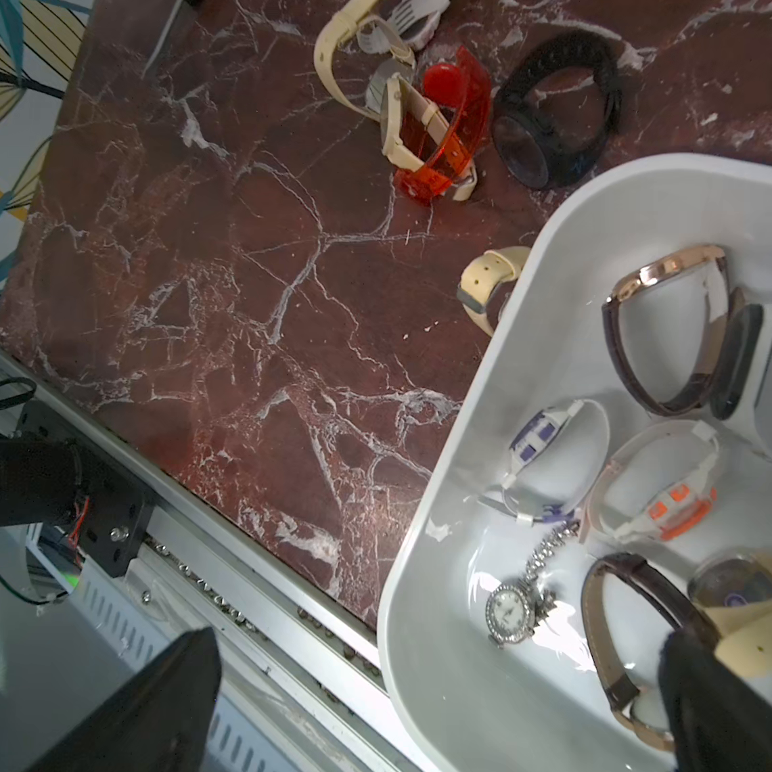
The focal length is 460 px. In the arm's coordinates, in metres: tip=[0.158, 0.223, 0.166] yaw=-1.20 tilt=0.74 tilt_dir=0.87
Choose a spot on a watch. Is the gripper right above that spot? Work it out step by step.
Watch: at (538, 156)
Spot straight below the gripper: (549, 551)
Offset right in the picture ~ 0.005 m, after correcting for the viewing angle (in raw pixels, the point is left of the landing spot)
Offset up in the picture ~ 0.184 m
Picture right, in the arm's axes = (cos(yaw), sin(yaw)) = (cos(-1.20), sin(-1.20)) = (0.362, -0.932)
Picture up, in the arm's axes = (-sin(yaw), cos(yaw)) = (0.932, 0.362)
Move = offset right * picture right + offset up * picture up = 0.005 * (0.362, -0.932) + 0.184 * (0.932, 0.362) = (0.173, 0.062) m
Target = tip + move = (0.158, 0.223) + (0.173, 0.062) = (0.331, 0.285) m
Length of the move = sqrt(0.173**2 + 0.062**2) = 0.184 m
Lined up (within 0.02 m)? 0.184 >= 0.02, so no
